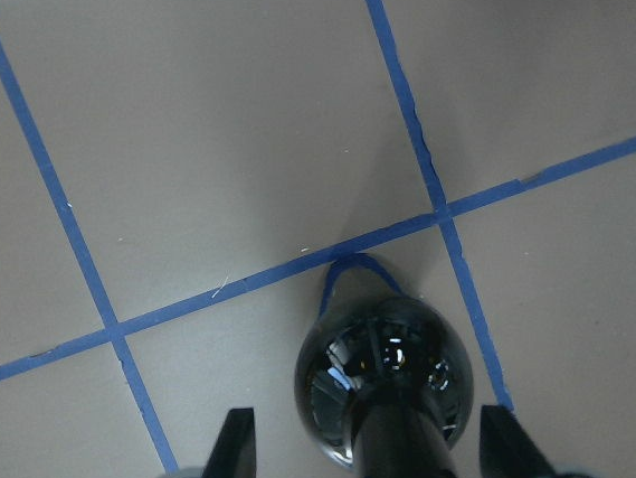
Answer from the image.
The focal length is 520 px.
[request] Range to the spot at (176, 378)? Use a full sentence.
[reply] The spot at (176, 378) has a depth from the camera of 36.8 cm.
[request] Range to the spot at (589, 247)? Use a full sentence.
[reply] The spot at (589, 247) has a depth from the camera of 34.6 cm.
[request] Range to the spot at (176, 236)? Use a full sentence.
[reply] The spot at (176, 236) has a depth from the camera of 35.5 cm.
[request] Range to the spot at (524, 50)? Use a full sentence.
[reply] The spot at (524, 50) has a depth from the camera of 33.2 cm.
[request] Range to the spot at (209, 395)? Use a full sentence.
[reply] The spot at (209, 395) has a depth from the camera of 36.8 cm.
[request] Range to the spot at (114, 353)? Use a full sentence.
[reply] The spot at (114, 353) has a depth from the camera of 36.7 cm.
